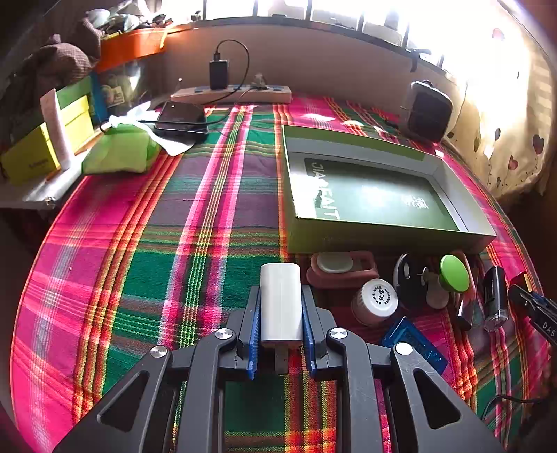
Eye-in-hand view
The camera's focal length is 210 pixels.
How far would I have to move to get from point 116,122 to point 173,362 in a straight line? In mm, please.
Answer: approx. 237 mm
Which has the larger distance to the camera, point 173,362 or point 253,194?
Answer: point 253,194
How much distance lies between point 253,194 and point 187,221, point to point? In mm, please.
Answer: approx. 63 mm
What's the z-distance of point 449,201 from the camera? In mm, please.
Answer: approx. 225 mm
